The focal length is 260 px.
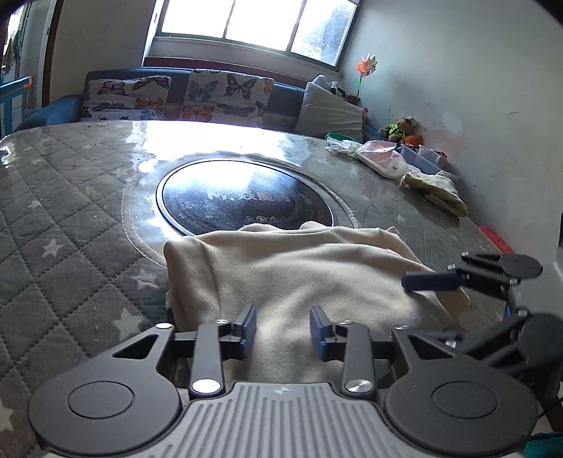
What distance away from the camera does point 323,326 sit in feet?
0.366

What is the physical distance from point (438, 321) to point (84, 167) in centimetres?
48.0

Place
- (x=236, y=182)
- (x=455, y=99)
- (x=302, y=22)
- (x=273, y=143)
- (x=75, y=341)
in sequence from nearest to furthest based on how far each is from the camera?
(x=75, y=341) → (x=236, y=182) → (x=273, y=143) → (x=455, y=99) → (x=302, y=22)

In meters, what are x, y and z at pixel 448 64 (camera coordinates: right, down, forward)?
(1.327, -1.459, 1.381)

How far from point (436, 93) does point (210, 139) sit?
204.1cm

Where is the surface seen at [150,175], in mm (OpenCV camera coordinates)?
(-182, -98, 315)

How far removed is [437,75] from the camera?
1506 mm

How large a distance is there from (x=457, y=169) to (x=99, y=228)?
2.051m

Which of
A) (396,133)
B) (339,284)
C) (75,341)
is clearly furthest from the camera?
(396,133)

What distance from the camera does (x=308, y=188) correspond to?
0.413m

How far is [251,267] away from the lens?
192mm

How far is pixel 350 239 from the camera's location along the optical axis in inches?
10.76

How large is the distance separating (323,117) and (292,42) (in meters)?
1.265

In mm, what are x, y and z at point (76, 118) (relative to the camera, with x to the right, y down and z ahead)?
(-1299, -810, 1107)

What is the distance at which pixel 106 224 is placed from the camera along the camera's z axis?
0.722 ft

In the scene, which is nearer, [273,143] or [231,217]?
[231,217]

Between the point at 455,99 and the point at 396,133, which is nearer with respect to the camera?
the point at 455,99

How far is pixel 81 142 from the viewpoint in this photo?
34.5 centimetres

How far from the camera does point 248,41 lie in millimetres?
2095

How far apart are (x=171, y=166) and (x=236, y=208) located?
137mm

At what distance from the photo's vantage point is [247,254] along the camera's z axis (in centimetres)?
20.3

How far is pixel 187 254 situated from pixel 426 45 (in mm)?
2567

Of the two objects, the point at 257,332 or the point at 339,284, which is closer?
the point at 257,332
